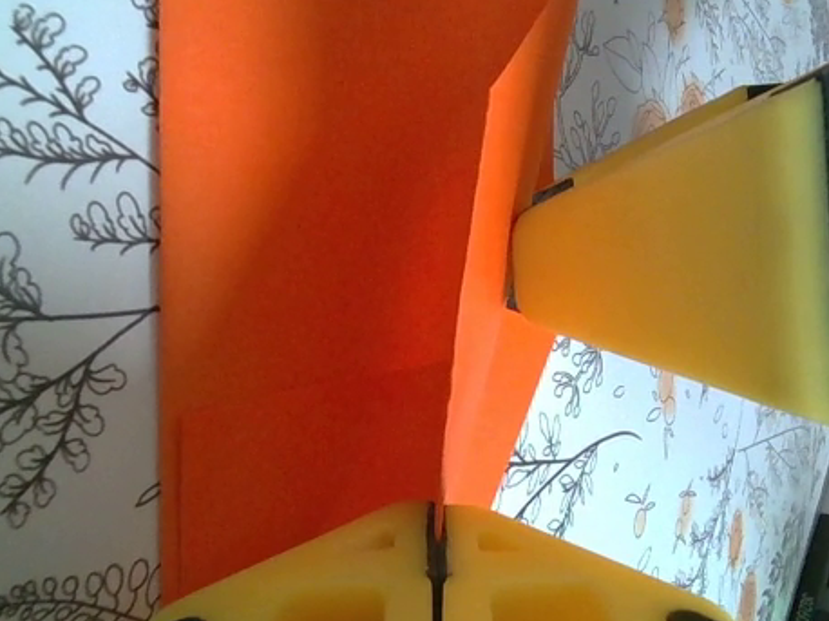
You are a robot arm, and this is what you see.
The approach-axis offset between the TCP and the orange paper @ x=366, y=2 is 4 cm.
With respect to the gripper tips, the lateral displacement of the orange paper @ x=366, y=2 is 1 cm left.
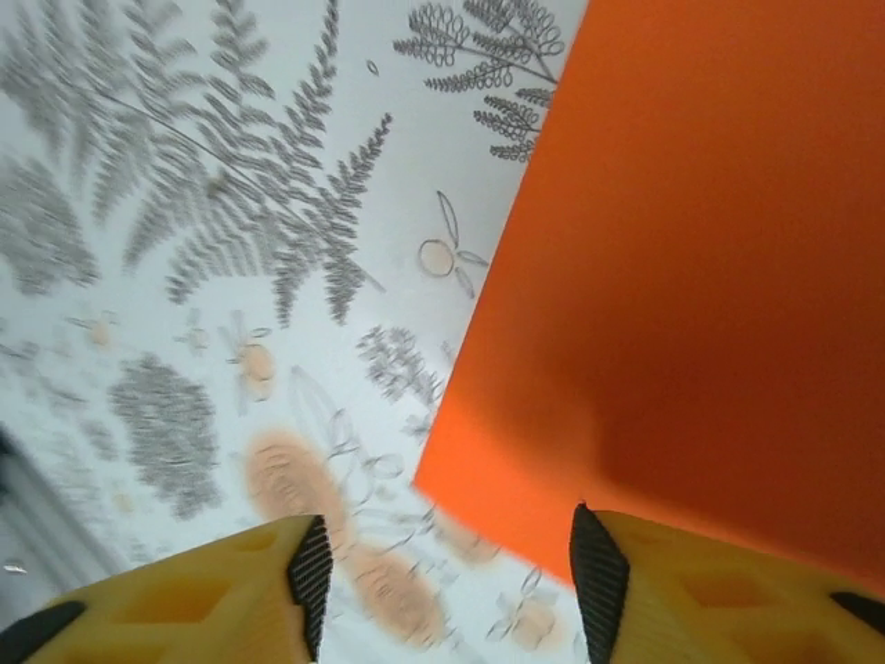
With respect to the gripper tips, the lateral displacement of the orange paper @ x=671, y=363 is 4 cm right.
